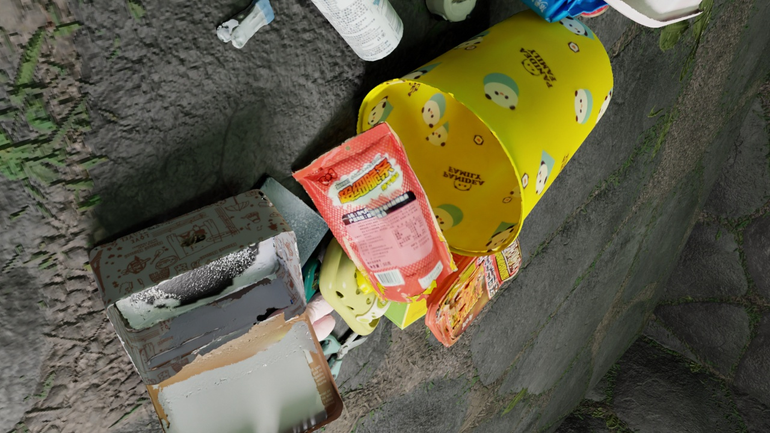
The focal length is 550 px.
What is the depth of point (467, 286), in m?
0.737
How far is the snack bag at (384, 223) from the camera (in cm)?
64.7
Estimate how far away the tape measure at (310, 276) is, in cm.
69.9
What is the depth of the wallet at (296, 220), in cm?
62.8
